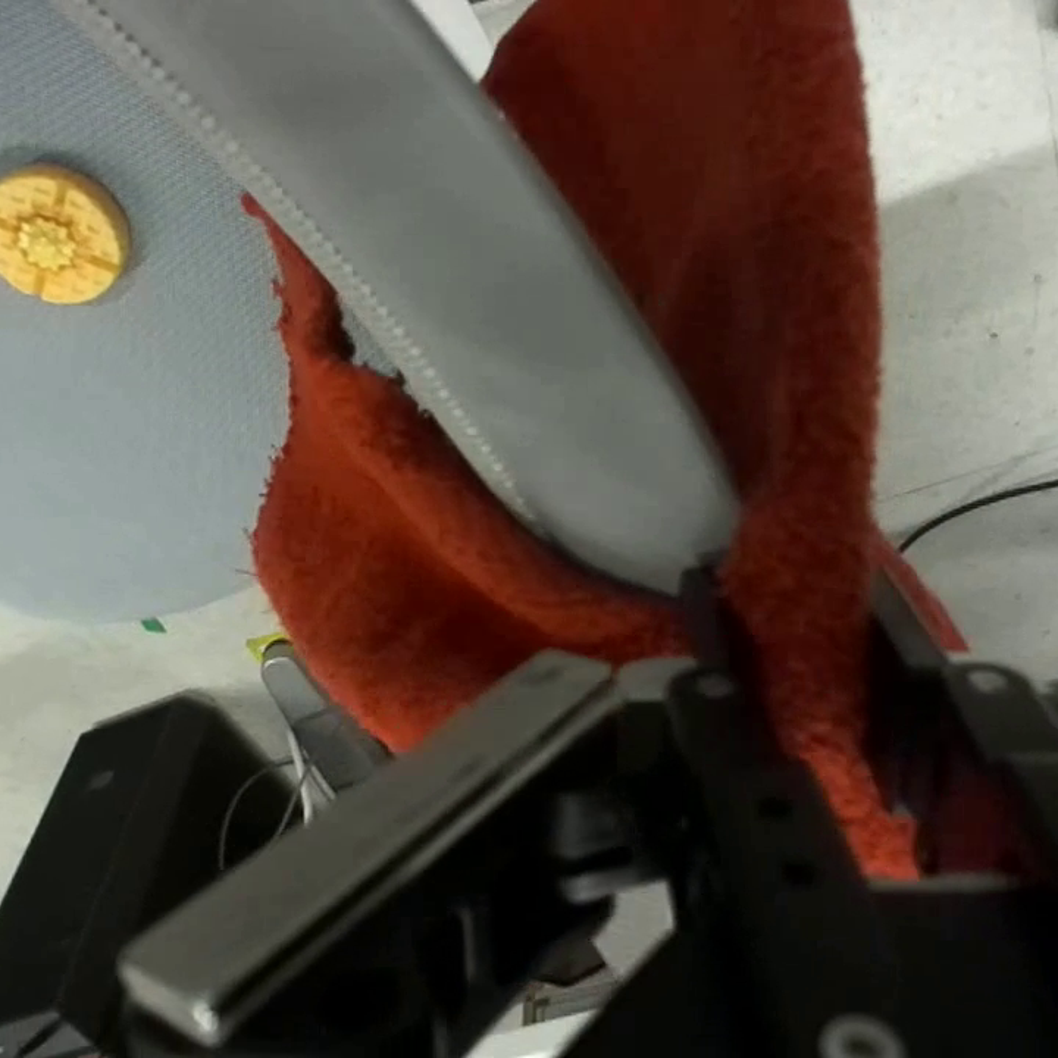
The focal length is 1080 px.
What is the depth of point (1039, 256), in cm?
110.3
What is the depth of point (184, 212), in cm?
59.2
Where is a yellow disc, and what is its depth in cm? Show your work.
Position in the image: (55, 232)
Edge pixels: (39, 299), (67, 171)
Size in the image = √((67 - 39)² + (299 - 171)²) = 131 px
True size ≈ 7.3 cm
Depth = focal length × true size / size in the image = 1080 × 7.3 / 131 = 60.2 cm
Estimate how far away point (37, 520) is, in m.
0.713
